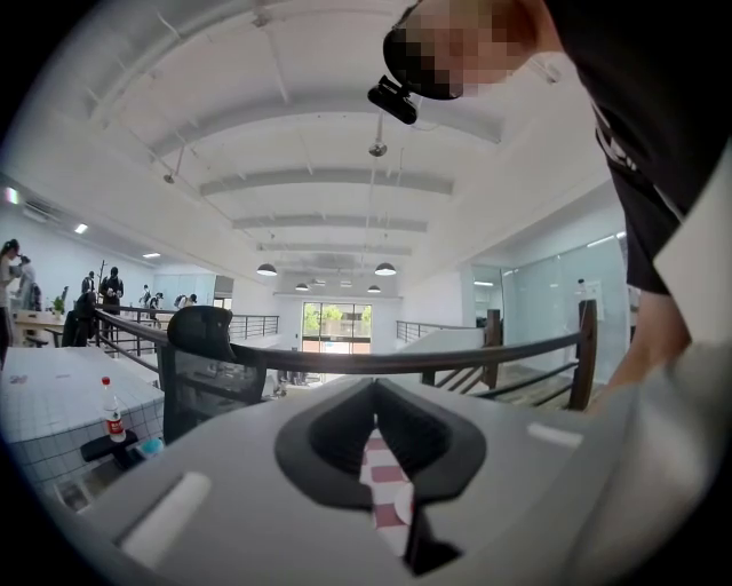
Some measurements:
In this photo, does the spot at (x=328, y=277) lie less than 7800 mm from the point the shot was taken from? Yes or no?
yes
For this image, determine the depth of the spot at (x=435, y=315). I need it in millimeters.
~4325 mm
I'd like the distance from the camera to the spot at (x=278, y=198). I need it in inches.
~133.1 in
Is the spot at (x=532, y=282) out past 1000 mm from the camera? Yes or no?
yes
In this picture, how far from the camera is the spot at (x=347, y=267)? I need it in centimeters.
~598.4 cm
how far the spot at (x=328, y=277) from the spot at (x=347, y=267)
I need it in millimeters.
~814 mm
